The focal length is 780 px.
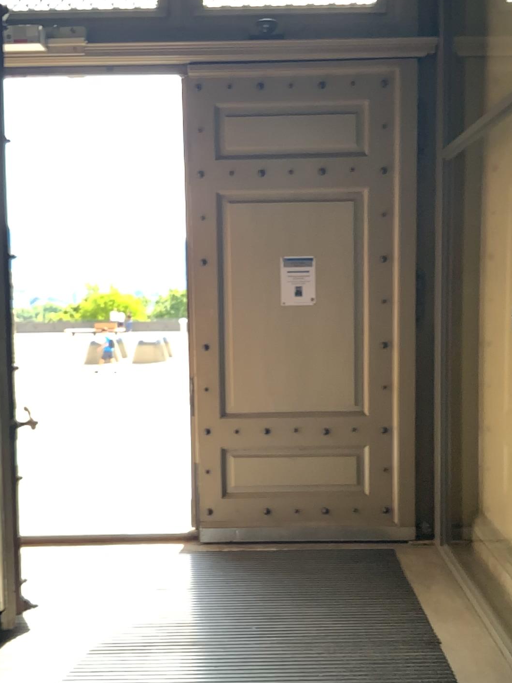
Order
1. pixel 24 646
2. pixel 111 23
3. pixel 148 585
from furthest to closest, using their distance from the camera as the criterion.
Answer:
pixel 111 23 > pixel 148 585 > pixel 24 646

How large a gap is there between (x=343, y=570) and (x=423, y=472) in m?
0.81

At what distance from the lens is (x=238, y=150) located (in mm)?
4686

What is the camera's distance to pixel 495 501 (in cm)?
416

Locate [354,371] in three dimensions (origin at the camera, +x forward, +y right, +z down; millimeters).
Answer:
(4751, 605, 183)

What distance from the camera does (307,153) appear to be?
4.68 meters

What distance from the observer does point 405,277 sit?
4.63 metres

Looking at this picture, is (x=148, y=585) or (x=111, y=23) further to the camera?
(x=111, y=23)

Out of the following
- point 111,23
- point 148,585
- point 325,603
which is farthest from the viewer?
point 111,23

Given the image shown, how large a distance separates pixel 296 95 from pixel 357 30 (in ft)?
1.67

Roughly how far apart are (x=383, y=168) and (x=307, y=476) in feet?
6.34

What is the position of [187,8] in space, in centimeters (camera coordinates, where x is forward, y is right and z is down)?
(462, -40, -196)

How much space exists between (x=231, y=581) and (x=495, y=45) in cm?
313

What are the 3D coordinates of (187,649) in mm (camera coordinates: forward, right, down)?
(3344, -294, 1333)

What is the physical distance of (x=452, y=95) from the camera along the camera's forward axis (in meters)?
4.56

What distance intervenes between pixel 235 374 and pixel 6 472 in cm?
162

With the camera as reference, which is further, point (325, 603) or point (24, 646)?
point (325, 603)

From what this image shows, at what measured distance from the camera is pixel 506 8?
3867mm

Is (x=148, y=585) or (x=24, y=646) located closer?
(x=24, y=646)

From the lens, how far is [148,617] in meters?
3.69

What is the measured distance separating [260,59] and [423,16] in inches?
38.4

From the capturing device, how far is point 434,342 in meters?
4.61

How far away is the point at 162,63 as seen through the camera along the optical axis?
15.1 ft
